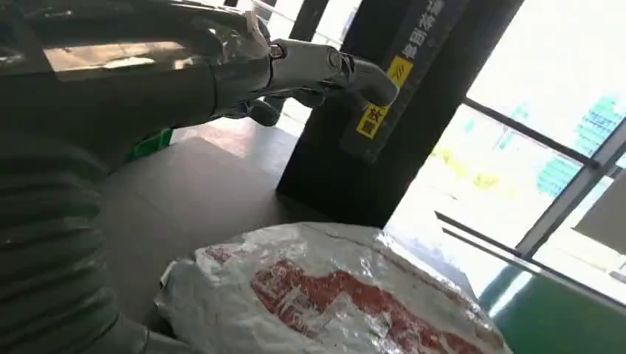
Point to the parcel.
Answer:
(332,296)

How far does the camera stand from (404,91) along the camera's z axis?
34.4cm
